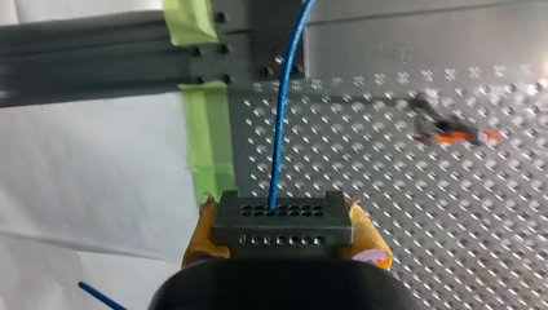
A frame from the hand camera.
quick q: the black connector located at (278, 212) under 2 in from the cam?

no

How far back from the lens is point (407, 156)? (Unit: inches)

14.8 in

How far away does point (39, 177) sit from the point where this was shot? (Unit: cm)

50.4 cm

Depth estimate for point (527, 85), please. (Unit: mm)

335 mm

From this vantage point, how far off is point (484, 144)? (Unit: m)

0.356 m

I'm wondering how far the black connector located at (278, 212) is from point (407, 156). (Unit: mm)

286 mm

